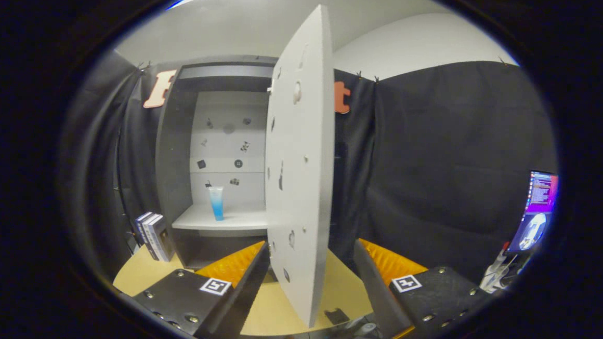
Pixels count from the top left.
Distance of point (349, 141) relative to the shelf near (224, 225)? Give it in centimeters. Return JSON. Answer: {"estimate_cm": 95.0}
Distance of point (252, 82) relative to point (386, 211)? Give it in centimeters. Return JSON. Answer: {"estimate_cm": 113.1}
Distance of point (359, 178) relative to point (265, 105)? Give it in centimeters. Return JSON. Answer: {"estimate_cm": 84.0}
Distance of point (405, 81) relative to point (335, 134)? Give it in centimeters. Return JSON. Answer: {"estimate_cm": 70.4}
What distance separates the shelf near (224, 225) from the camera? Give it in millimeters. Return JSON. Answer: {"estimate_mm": 481}
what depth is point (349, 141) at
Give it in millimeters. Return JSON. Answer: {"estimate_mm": 1116}
